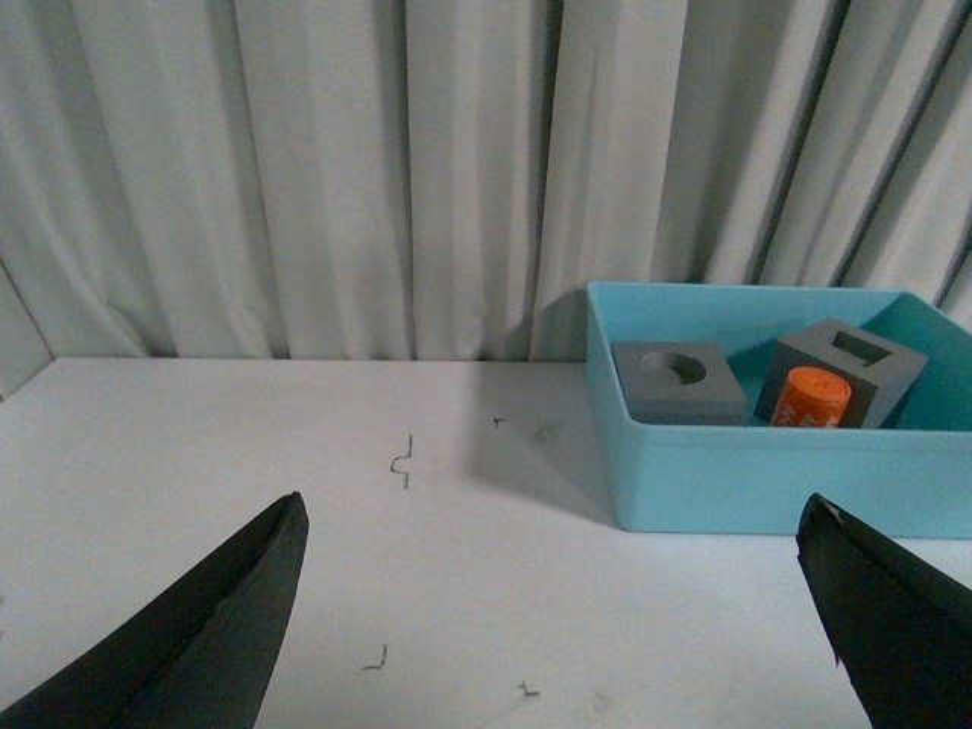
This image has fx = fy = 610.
The z-distance from the camera to the square-recess cube @ x=676, y=383 is 47.5 cm.
The forward offset of the blue box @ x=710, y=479 from the gripper's fingertips along the gripper's pointing direction is 24.4 cm.
The side offset from the fingertips to the blue box works out to 14.5 cm right.
I need to move sideways to line up with the square-recess cube @ x=676, y=383, and the move is 14.1 cm right.
